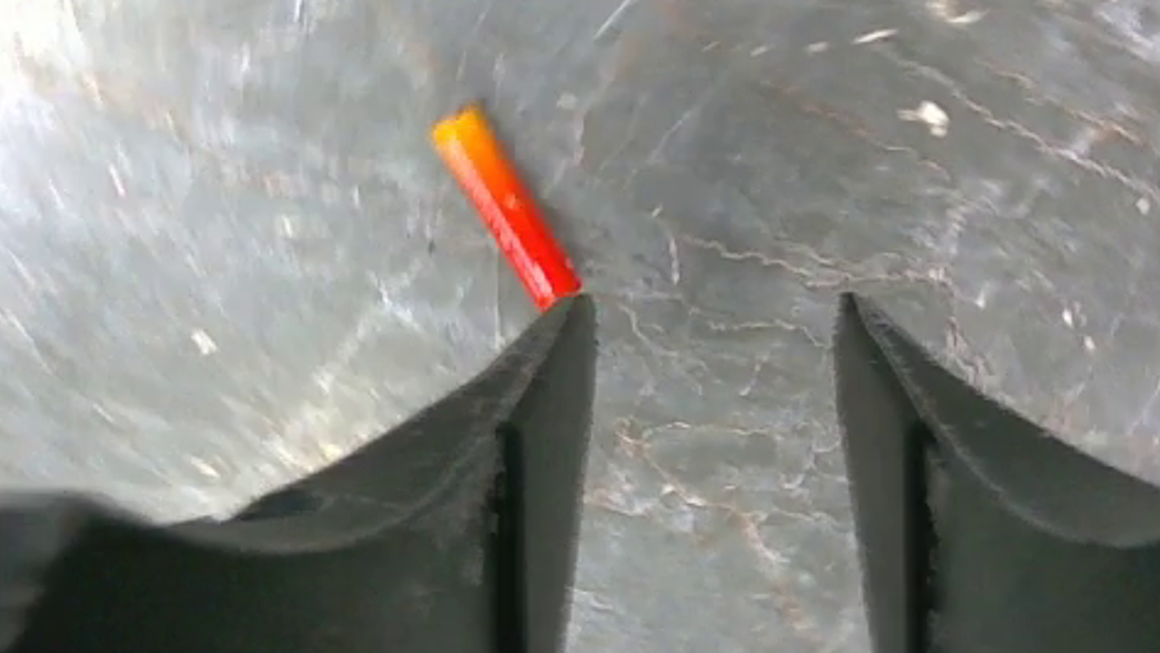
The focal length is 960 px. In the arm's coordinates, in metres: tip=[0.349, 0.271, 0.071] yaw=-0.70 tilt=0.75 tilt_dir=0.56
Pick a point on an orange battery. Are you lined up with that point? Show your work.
Orange battery: pixel (467, 143)
Going straight down, the gripper lands at: (641, 243)
Error right in the picture ~ -0.034 m
Error up in the picture ~ 0.022 m
Picture right, in the arm's axes = (cos(yaw), sin(yaw)) = (cos(-0.70), sin(-0.70)) = (0.765, -0.644)
Picture up, in the arm's axes = (-sin(yaw), cos(yaw)) = (0.644, 0.765)
Move = error right * picture right + error up * picture up = -0.034 * (0.765, -0.644) + 0.022 * (0.644, 0.765) = (-0.012, 0.039) m
Target = tip + move = (0.349, 0.271) + (-0.012, 0.039) = (0.337, 0.310) m
Distance to move = sqrt((-0.012)**2 + 0.039**2) = 0.041 m
Lined up (within 0.02 m)? 0.041 >= 0.02, so no
